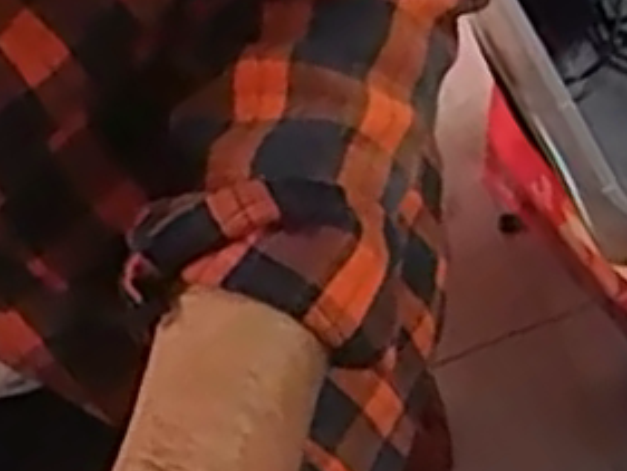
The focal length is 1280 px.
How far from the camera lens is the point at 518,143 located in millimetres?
965

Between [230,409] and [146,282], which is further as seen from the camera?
[146,282]

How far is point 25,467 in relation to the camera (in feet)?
1.757

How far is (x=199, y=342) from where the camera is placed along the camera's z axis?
338 mm

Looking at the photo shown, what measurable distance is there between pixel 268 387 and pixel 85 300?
0.439 feet

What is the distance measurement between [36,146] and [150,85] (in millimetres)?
41

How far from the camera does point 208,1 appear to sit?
0.401 metres

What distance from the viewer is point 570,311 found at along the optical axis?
41.65 inches

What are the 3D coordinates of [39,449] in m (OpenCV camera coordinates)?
(-0.112, 0.088, 0.534)

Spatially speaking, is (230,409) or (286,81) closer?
(230,409)

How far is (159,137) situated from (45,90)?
5.6 centimetres

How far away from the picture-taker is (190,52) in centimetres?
40.2

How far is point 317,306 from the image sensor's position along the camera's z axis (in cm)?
33.4

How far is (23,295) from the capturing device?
1.415ft

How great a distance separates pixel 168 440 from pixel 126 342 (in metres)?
0.129

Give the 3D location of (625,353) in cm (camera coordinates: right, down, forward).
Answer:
(26.1, 9.8, 105.0)

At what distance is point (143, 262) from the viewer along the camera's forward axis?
1.137 feet

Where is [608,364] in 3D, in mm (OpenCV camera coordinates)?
(249, 109, 1065)

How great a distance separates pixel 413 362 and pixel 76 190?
15.5 cm
